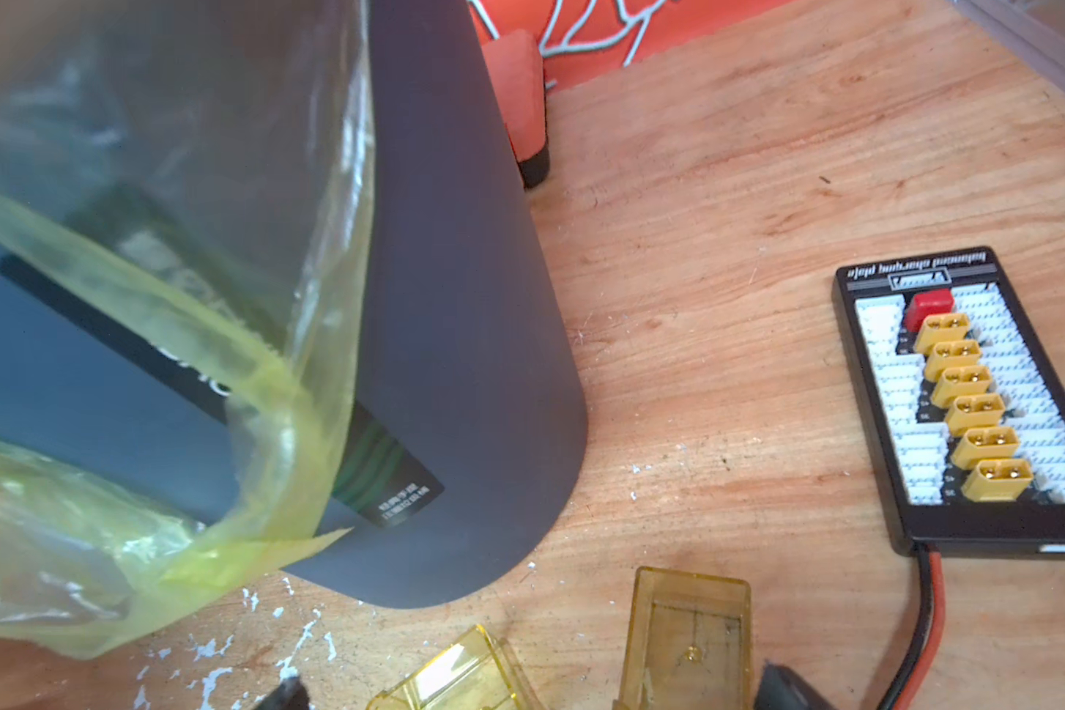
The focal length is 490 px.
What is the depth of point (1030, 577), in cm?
18.6
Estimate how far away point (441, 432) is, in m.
0.165
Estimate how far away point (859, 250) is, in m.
0.289
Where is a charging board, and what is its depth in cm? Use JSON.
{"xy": [979, 397], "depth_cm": 20.0}
